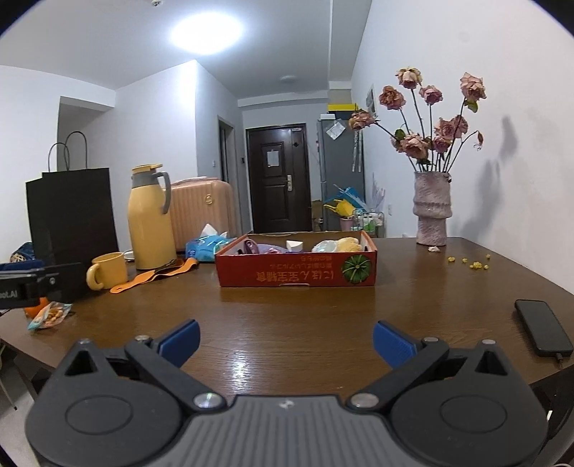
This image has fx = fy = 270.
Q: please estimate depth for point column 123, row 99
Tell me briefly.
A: About 2.70 metres.
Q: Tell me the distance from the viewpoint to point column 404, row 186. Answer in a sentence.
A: I'd estimate 1.66 metres.
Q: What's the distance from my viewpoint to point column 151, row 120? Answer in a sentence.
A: I'd say 2.75 metres.
